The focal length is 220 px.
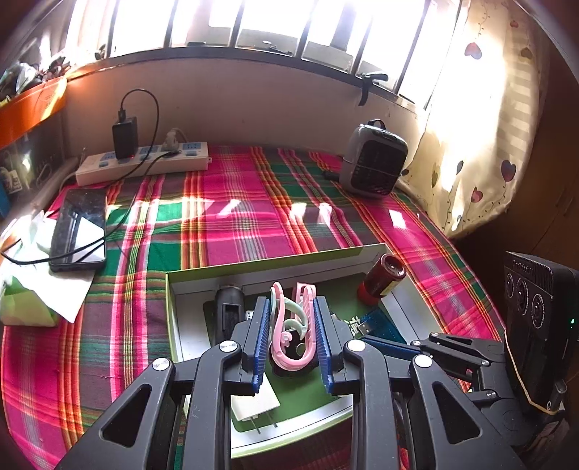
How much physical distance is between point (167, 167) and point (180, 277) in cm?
23.9

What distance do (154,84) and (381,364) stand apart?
0.530 metres

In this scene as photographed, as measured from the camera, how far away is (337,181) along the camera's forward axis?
0.430 m

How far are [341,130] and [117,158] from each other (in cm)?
49.7

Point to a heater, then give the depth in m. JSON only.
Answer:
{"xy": [375, 163], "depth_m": 0.356}

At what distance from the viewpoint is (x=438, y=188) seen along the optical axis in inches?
20.35

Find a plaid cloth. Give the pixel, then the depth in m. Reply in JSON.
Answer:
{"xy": [253, 217], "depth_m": 0.285}

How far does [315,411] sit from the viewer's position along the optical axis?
0.142 m

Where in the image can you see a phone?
[80,228]

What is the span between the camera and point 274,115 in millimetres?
431

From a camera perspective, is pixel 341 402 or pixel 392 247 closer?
pixel 341 402

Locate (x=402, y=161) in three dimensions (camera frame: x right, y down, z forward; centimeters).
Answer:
(21.1, -15.7, 35.5)

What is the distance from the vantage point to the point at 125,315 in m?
0.157

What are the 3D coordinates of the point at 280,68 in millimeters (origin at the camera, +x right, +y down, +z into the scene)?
(-16, -368, 356)

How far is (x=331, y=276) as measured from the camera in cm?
24.5

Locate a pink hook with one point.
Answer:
(278, 331)

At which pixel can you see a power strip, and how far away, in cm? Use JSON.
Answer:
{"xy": [145, 163], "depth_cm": 29.3}

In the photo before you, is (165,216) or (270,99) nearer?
(165,216)

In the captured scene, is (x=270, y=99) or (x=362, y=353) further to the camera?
(x=270, y=99)

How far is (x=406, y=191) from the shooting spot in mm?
495

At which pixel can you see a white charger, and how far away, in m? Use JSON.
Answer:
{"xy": [255, 400], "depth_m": 0.125}

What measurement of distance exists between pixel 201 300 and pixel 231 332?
52 mm

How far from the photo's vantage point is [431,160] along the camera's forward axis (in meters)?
0.515
